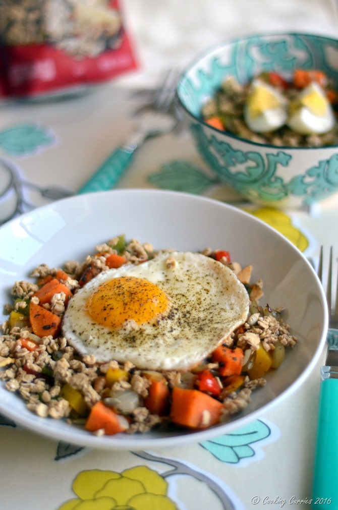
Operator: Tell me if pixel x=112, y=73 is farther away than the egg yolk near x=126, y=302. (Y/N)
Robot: Y
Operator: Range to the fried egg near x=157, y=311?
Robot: 40.9 cm
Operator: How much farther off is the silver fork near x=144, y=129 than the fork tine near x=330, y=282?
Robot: 14.8 cm
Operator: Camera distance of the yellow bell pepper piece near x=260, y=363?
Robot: 38.8 cm
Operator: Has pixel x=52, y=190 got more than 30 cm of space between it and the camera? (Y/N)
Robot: Y
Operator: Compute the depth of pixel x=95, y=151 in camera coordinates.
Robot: 58.2 cm
